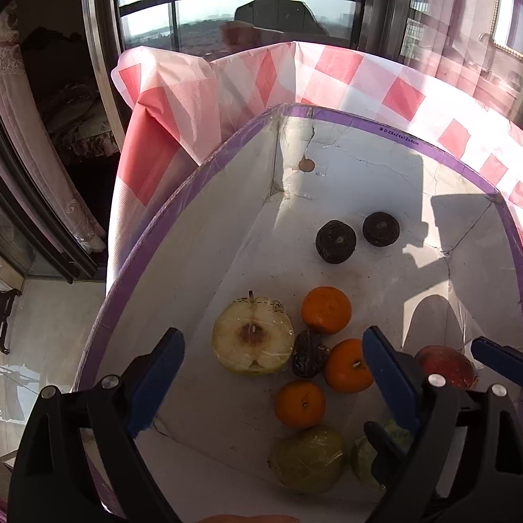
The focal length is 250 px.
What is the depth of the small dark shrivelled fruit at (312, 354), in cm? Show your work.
Physical span ≈ 2.7 cm
Edge pixels: (292, 350), (327, 358)
Apparent span = sqrt((327 - 292)^2 + (358 - 350)^2) = 36 px
Distance from the camera = focal length * physical span / apparent span = 250 * 2.7 / 36 = 18.8 cm
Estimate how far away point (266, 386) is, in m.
0.187
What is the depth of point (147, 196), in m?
0.124
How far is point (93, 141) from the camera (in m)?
1.111
